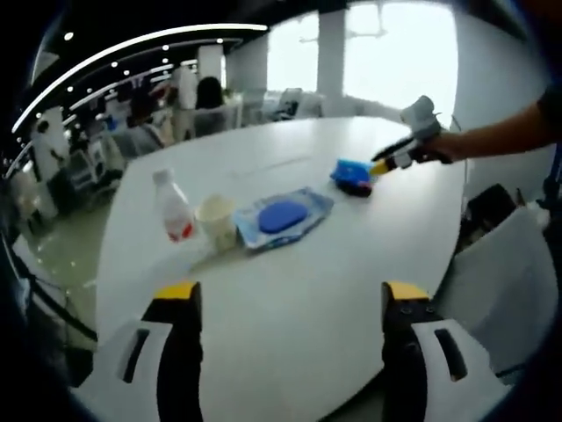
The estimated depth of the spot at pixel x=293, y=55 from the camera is 115 in.
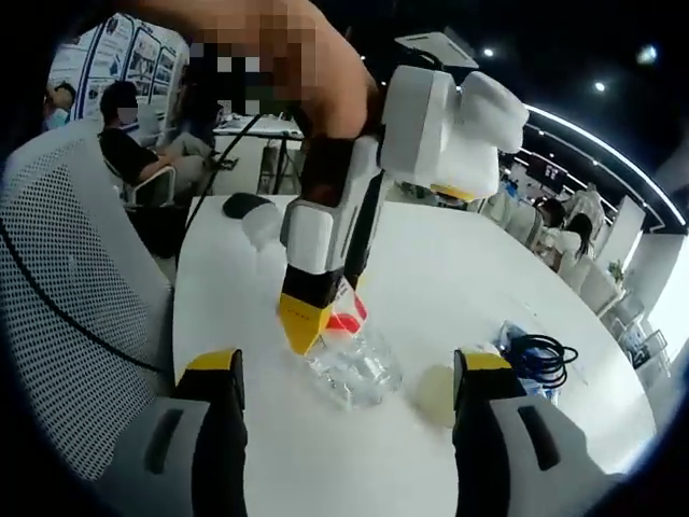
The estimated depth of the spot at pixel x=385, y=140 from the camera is 4 in.
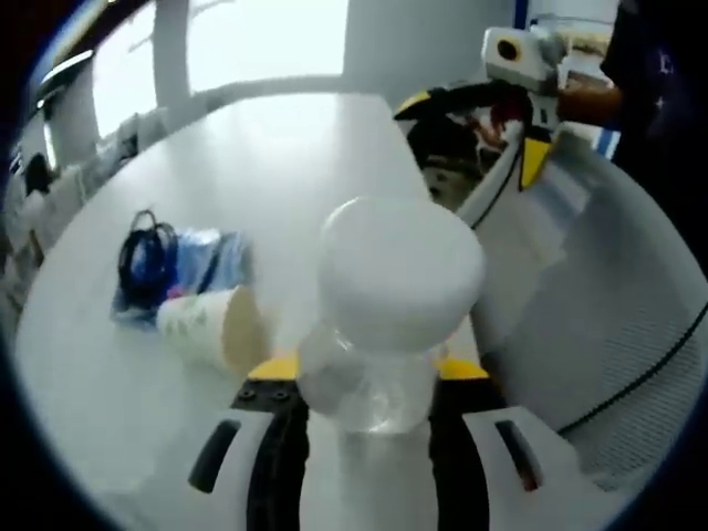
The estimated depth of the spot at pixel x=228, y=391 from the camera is 6 in.
